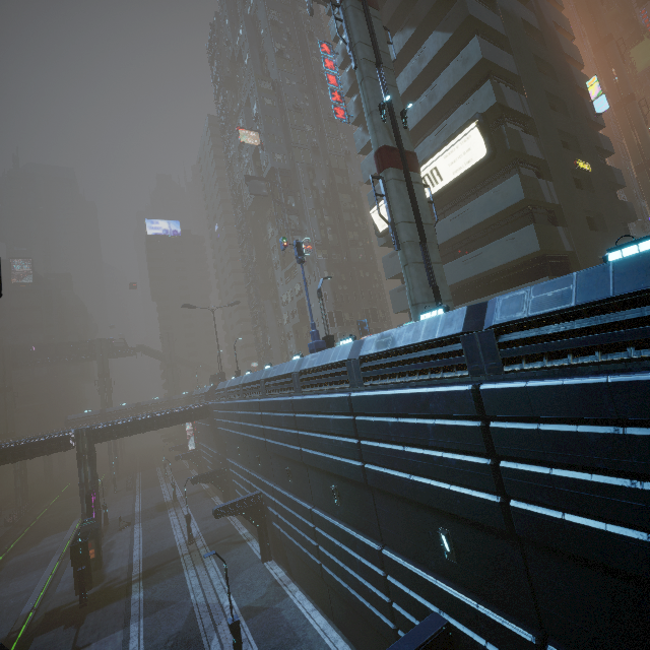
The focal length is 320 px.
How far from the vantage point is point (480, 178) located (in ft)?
68.4

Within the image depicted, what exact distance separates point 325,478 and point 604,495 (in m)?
12.3

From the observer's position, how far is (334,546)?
51.7 ft

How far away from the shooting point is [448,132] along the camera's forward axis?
21406 millimetres

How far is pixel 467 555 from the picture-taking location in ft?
30.6

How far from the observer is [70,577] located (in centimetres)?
2789

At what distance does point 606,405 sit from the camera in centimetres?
606

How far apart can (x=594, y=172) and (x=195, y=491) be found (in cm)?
5635

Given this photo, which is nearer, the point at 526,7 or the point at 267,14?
the point at 526,7

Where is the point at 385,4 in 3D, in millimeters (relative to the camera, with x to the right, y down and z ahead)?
(4654, -24679, 25031)

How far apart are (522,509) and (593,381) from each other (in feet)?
11.7

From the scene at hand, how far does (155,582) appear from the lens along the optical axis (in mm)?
24484

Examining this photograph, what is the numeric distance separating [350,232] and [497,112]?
29051mm

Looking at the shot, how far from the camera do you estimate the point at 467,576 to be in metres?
9.41

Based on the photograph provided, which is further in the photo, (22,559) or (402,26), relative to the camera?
(22,559)

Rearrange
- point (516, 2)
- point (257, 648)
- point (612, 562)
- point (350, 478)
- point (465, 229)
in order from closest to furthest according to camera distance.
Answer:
1. point (612, 562)
2. point (350, 478)
3. point (257, 648)
4. point (465, 229)
5. point (516, 2)

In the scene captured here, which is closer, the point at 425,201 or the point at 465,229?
the point at 425,201

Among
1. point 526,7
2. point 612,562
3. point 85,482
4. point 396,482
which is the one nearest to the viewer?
point 612,562

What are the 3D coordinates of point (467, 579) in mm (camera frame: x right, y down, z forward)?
(4137, 7376, 9422)

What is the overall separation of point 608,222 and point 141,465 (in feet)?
295

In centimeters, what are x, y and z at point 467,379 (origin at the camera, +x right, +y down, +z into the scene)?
(397, 151, 904)

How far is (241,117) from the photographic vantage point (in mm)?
53719

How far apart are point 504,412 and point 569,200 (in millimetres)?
19664
